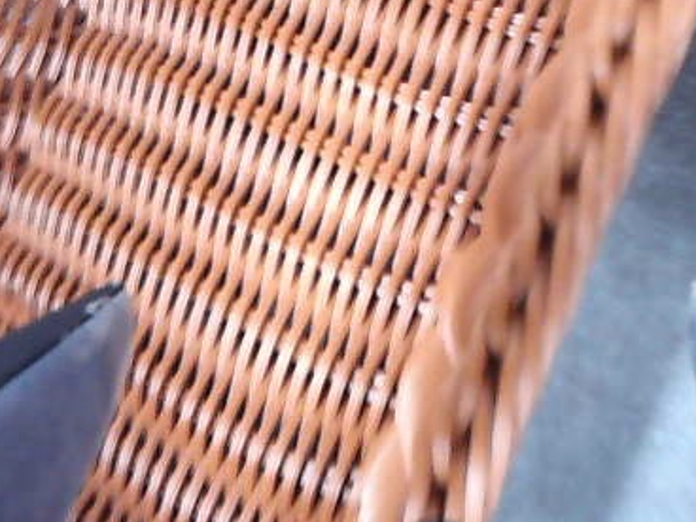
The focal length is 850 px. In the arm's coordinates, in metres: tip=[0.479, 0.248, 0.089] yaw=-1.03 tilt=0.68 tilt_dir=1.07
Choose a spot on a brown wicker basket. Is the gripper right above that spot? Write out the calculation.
Brown wicker basket: pixel (275, 10)
Spot straight below the gripper: (526, 309)
Gap right in the image ≈ -0.063 m
Gap up in the image ≈ 0.074 m
Image right, in the arm's axes = (cos(yaw), sin(yaw)) = (cos(-1.03), sin(-1.03)) = (0.515, -0.857)
Image up, in the arm's axes = (-sin(yaw), cos(yaw)) = (0.857, 0.515)
Move = gap right × image right + gap up × image up = -0.063 × (0.515, -0.857) + 0.074 × (0.857, 0.515) = (0.031, 0.092) m
Target = tip + move = (0.479, 0.248) + (0.031, 0.092) = (0.510, 0.340) m
Distance to move = √(0.031² + 0.092²) = 0.097 m
Lined up (within 0.02 m)? 0.097 ≥ 0.02, so no
